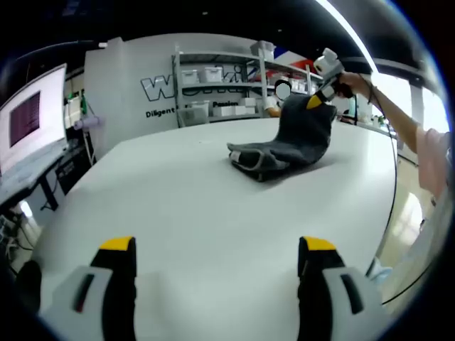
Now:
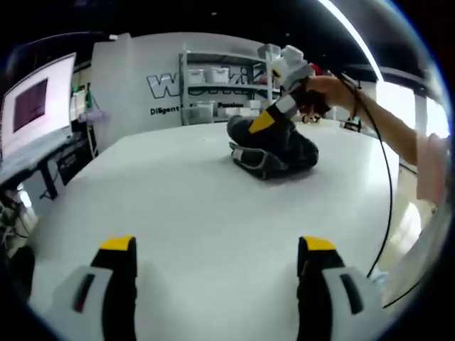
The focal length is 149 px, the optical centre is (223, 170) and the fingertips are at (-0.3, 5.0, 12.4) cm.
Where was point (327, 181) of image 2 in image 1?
[325, 178]
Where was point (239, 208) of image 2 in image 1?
[237, 211]
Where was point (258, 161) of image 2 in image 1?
[255, 162]
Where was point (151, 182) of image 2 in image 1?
[149, 189]
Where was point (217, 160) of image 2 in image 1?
[215, 162]
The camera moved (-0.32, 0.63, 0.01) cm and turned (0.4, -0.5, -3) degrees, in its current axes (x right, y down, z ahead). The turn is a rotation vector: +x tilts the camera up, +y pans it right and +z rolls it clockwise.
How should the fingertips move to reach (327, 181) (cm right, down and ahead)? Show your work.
Same point in image 1: (325, 178)
Lens distortion: too large to triangulate
Estimated depth ≈ 24.6 cm
Right of the camera ≈ 20.9 cm
Down from the camera ≈ 2.3 cm
From the fingertips = (right, down, depth) - fingertips = (20.9, 2.3, 24.6) - (-0.3, 5.0, 12.4) = (21.2, -2.7, 12.2) cm
Between the fingers? no
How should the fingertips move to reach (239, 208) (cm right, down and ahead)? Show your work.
Same point in image 1: (237, 211)
Lens distortion: small
With the camera's turn undone = (237, 211) rotated by (-0.4, 0.5, 3) degrees = (236, 213)
Parallax in y = 213 - 208 = 5 px, too small to triangulate
Estimated depth ≈ 19.6 cm
Right of the camera ≈ 2.1 cm
Down from the camera ≈ 5.2 cm
From the fingertips = (right, down, depth) - fingertips = (2.1, 5.2, 19.6) - (-0.3, 5.0, 12.4) = (2.4, 0.2, 7.2) cm
Between the fingers? no
